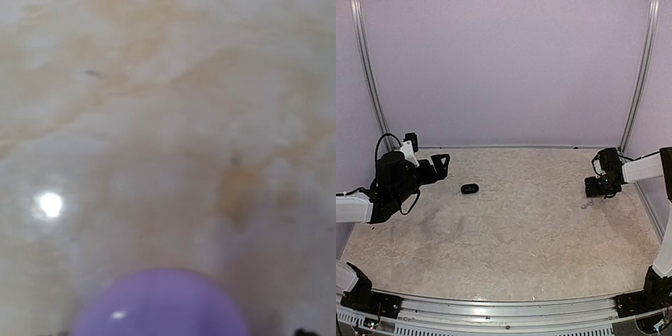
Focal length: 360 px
> Point (276, 164) — depth? [mm] Tell me briefly.
Close to 113 millimetres.
> The rounded lavender case seen at (163, 306) is how far from the camera? [mm] Tell me briefly.
Depth: 89 millimetres.
> Measure the rounded lavender case seen at (163, 306) to point (119, 253), straight line. [mm] Tell me briefly.
24 millimetres or so.
> What's the range from the camera to point (214, 11)? [mm] Tell me briefly.
Close to 123 millimetres.
> Say the depth of point (119, 253). [mm] Answer in a sentence.
The camera is 106 millimetres from point (119, 253).
> In this picture, how far from the camera is point (136, 156)? [mm] Answer in a sentence.
Point (136, 156) sits about 112 millimetres away.
> Point (276, 164) to point (216, 36), how far? [mm] Tell me briefly.
approx 49 millimetres
